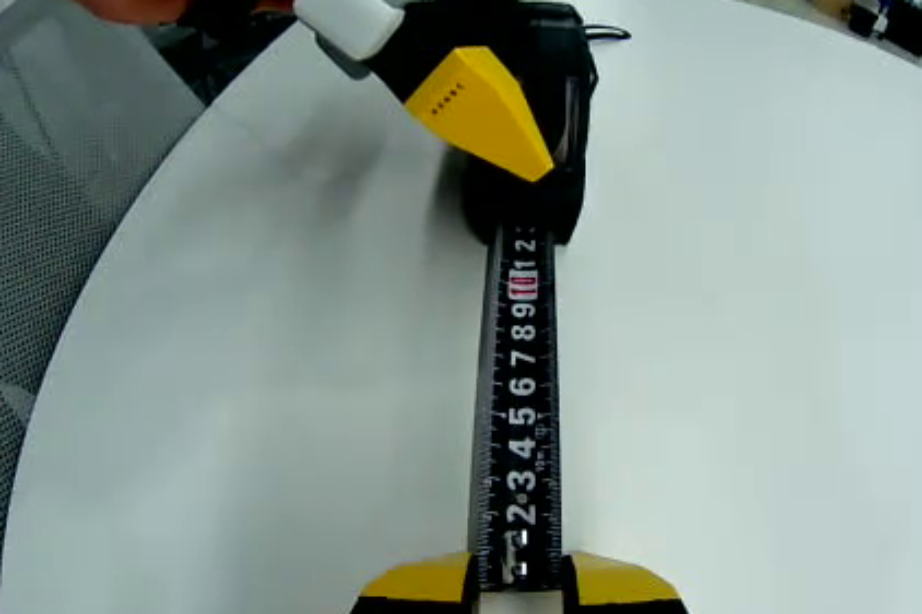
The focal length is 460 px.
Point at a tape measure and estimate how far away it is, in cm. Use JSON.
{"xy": [514, 532], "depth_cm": 11.4}
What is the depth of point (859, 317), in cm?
17.0
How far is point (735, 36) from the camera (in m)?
0.336
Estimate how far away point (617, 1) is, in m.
0.369
